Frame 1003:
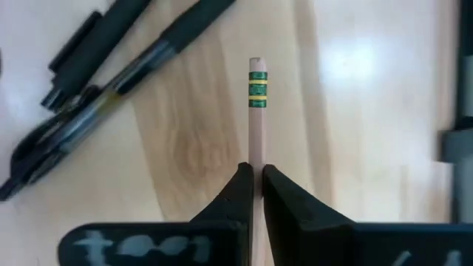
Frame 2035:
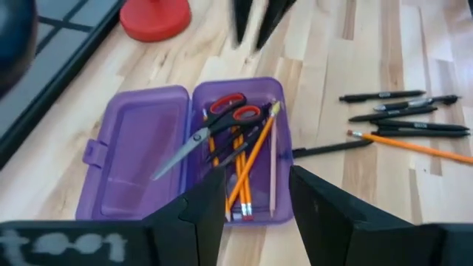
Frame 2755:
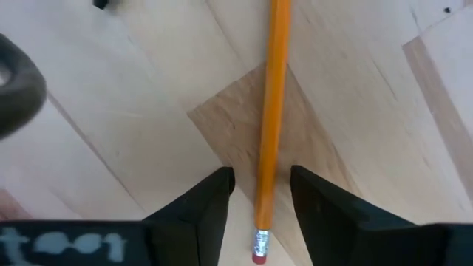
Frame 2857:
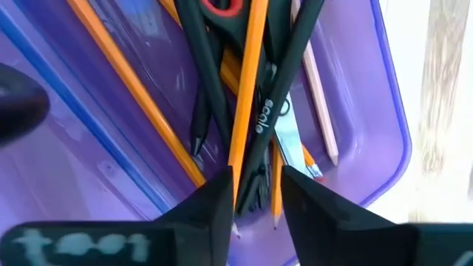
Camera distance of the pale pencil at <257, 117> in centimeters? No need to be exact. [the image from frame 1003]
It's about 10 cm away.
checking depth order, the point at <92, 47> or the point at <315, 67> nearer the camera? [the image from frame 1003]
The point at <92, 47> is closer.
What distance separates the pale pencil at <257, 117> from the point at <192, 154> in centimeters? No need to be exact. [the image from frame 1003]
Estimated: 4 cm.
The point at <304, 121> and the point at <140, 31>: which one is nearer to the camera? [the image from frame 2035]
The point at <304, 121> is closest.
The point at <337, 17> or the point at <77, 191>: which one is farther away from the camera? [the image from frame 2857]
the point at <337, 17>
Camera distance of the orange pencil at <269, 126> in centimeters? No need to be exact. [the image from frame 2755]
It's roughly 9 cm from the lens.
